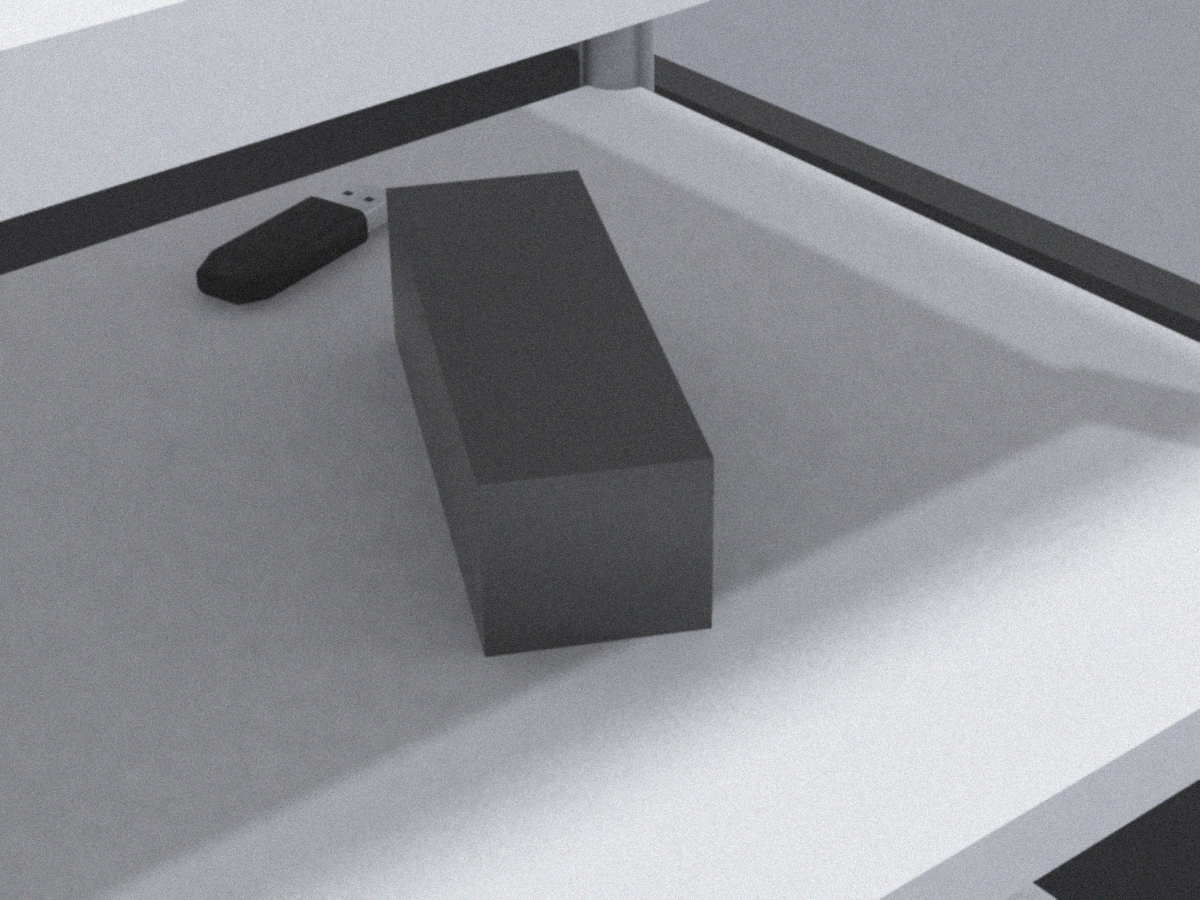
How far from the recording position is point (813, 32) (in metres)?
2.804

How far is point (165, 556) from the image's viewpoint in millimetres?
389

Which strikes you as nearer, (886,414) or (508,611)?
(508,611)

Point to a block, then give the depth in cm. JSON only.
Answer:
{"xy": [549, 416], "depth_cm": 36.6}

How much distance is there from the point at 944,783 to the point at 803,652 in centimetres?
3.5

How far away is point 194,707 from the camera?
35.5cm

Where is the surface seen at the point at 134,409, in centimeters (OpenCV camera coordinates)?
(-8.0, -0.7, 42.9)

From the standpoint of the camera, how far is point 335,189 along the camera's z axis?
505 millimetres

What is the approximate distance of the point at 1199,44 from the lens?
8.584 feet

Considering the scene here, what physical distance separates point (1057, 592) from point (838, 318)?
9.3 cm

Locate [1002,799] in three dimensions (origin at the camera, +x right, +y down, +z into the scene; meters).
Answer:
(0.054, 0.047, 0.335)

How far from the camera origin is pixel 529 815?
33.3 centimetres

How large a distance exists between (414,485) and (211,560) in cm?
3.7

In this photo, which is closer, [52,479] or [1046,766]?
[1046,766]

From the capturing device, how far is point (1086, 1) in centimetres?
264.8

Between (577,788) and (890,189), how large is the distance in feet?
1.763

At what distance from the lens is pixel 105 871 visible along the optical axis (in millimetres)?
325

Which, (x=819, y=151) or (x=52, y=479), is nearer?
(x=52, y=479)
